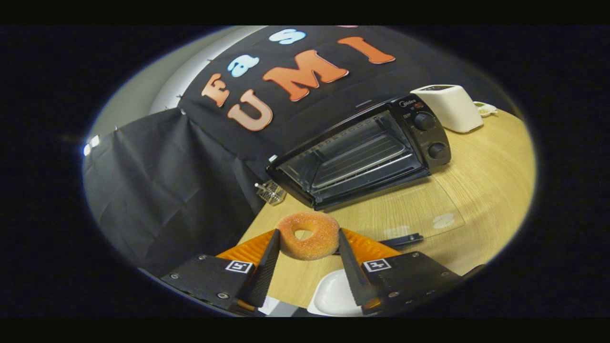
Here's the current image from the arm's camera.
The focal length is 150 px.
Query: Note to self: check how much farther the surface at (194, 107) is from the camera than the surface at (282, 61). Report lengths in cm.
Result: About 22.2 centimetres.
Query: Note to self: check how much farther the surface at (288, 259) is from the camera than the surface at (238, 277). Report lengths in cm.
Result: About 27.9 centimetres.
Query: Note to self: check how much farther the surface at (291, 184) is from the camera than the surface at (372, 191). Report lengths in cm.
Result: About 6.5 centimetres.
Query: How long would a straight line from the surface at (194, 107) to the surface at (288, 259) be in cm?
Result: About 113.1 centimetres.
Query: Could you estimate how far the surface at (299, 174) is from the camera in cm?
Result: About 42.4 centimetres.
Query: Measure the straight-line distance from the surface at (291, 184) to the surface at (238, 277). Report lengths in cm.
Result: About 32.8 centimetres.
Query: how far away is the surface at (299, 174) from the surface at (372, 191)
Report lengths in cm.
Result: About 20.3 centimetres.
